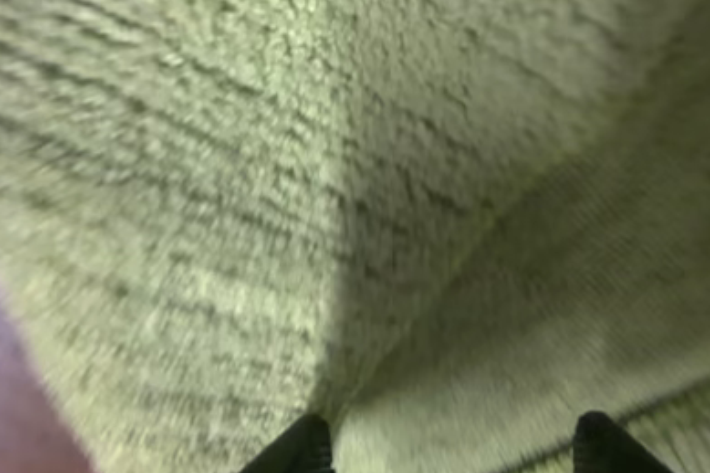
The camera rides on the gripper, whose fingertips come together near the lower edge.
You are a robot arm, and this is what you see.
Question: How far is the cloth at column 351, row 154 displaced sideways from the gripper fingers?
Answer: 1.3 centimeters left

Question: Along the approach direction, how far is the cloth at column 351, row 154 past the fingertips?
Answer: 0.6 centimeters

